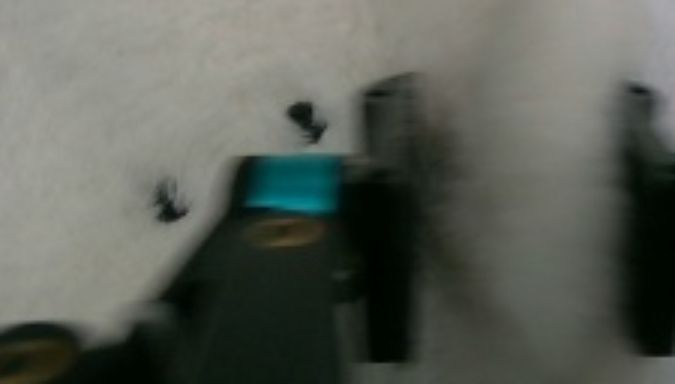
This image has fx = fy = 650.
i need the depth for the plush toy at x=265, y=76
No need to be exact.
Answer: The plush toy at x=265, y=76 lies at roughly 13 centimetres from the camera.
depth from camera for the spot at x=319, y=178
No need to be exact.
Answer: The scene depth at the spot at x=319, y=178 is 9 centimetres.
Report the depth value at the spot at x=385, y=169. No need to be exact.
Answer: From where the picture was taken, the spot at x=385, y=169 is about 9 centimetres away.
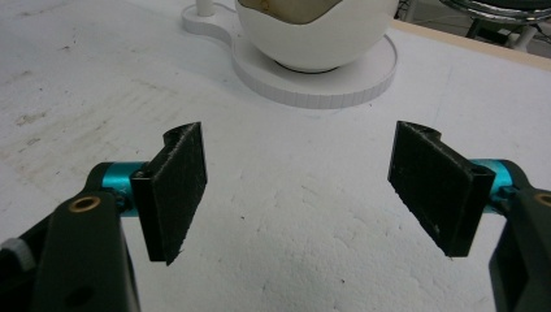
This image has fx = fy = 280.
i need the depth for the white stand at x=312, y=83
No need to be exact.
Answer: The white stand at x=312, y=83 lies at roughly 25 centimetres from the camera.
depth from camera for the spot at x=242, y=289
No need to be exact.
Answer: The scene depth at the spot at x=242, y=289 is 15 centimetres.
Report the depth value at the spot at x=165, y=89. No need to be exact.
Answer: From where the picture was taken, the spot at x=165, y=89 is about 26 centimetres away.
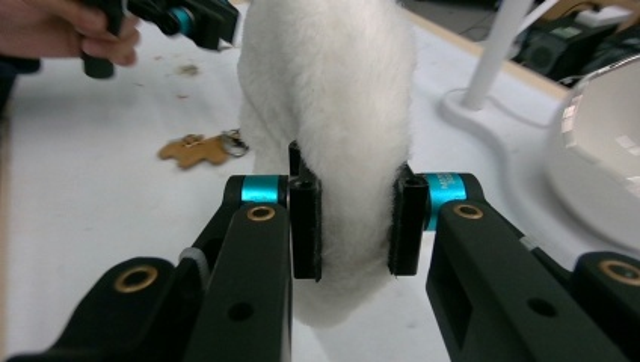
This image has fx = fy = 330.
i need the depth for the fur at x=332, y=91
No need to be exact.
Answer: The fur at x=332, y=91 lies at roughly 9 centimetres from the camera.
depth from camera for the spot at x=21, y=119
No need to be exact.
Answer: The scene depth at the spot at x=21, y=119 is 30 centimetres.
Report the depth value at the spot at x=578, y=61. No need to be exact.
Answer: From where the picture was taken, the spot at x=578, y=61 is about 133 centimetres away.
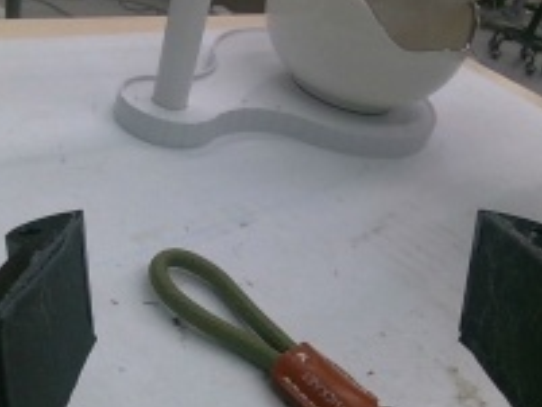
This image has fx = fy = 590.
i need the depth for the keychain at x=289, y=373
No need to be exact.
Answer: The keychain at x=289, y=373 lies at roughly 20 centimetres from the camera.
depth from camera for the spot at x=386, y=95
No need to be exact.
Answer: The scene depth at the spot at x=386, y=95 is 37 centimetres.
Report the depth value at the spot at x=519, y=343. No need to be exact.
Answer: From where the picture was taken, the spot at x=519, y=343 is about 10 centimetres away.
